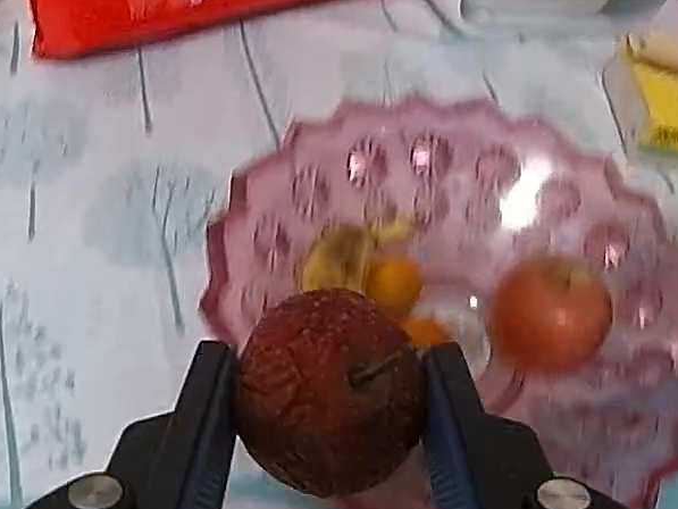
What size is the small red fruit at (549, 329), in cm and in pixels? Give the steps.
True span: about 6.5 cm
Opposite edges: (544, 374), (558, 254)
Span in pixels = sqrt((558 - 544)^2 + (374 - 254)^2) = 121 px
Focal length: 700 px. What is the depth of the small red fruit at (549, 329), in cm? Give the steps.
Distance = focal length * true span / span in pixels = 700 * 6.5 / 121 = 37.6 cm
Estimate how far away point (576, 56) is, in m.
0.60
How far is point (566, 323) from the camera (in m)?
0.34
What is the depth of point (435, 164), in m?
0.43
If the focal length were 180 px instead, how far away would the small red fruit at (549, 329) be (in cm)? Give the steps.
Distance = focal length * true span / span in pixels = 180 * 6.5 / 121 = 9.7 cm
